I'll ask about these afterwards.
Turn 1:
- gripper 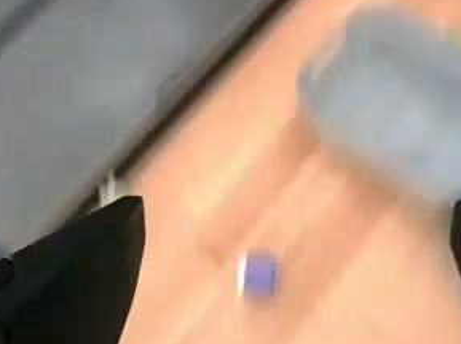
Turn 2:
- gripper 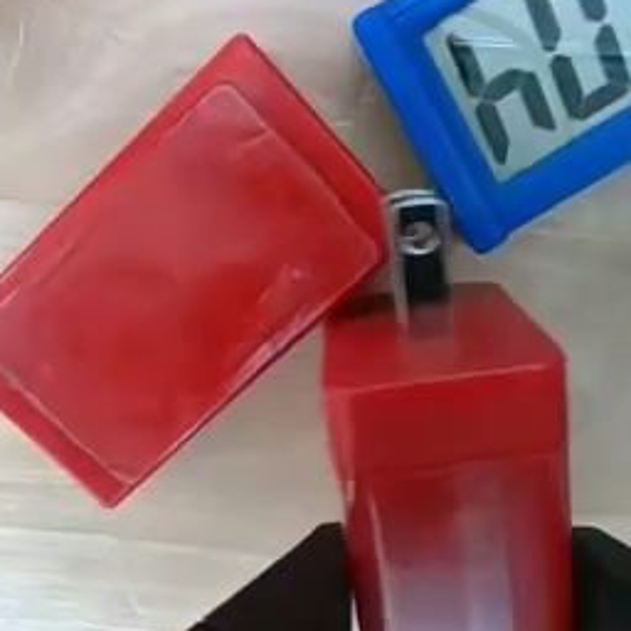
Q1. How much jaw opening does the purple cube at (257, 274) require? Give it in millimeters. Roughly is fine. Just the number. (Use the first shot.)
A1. 41

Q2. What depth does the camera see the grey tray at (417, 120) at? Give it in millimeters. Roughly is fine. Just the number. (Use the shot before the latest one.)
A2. 546

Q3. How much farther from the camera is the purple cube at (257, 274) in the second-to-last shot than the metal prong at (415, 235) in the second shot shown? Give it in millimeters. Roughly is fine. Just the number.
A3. 381

